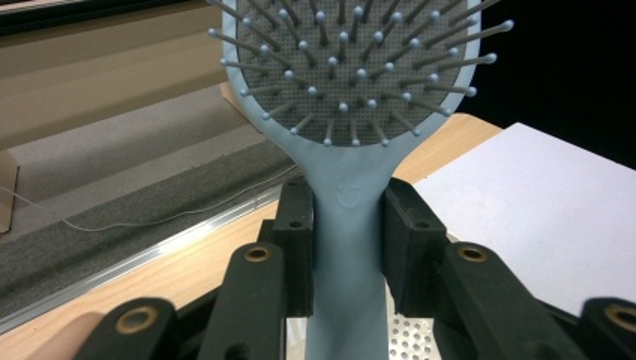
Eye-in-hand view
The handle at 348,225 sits ninety-four millimetres from the camera.
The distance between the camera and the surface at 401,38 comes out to eighty-one millimetres.
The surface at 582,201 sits three hundred sixty-one millimetres from the camera.
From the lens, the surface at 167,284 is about three hundred thirty-nine millimetres away.
